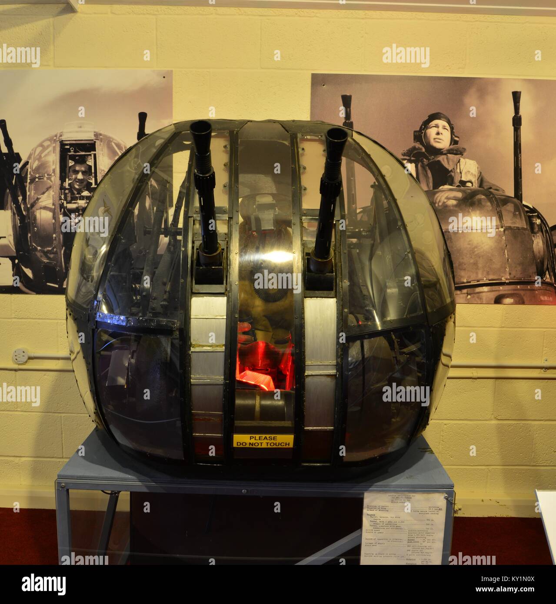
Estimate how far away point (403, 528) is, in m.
1.667
